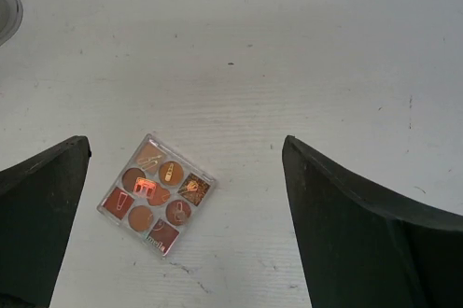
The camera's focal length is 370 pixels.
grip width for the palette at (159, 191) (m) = 0.065
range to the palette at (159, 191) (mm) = 282
